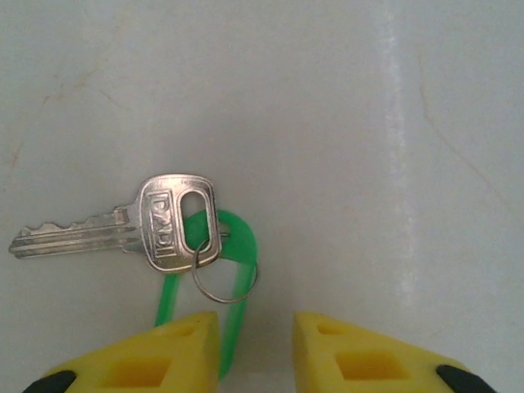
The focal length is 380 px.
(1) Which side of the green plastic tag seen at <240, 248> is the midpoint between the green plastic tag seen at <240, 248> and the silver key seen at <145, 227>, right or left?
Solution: Left.
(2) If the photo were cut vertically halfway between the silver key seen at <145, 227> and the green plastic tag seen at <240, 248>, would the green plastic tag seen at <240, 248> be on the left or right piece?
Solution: Right.
